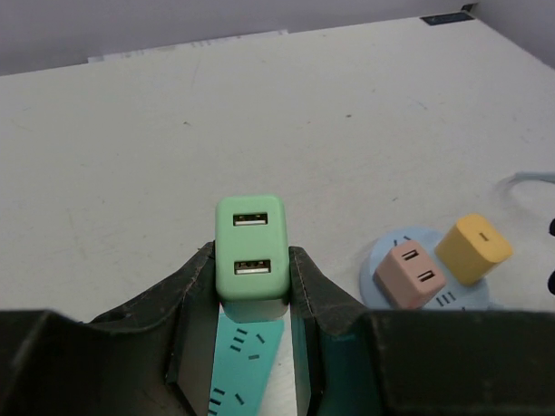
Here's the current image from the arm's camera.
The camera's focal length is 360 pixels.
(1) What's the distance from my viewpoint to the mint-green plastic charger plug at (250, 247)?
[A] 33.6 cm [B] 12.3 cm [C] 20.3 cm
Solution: B
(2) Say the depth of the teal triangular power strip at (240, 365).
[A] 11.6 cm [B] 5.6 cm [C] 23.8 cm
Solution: C
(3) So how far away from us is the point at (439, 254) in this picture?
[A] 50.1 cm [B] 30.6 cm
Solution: B
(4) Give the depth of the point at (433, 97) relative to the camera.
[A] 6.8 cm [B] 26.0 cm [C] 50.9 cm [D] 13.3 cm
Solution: C
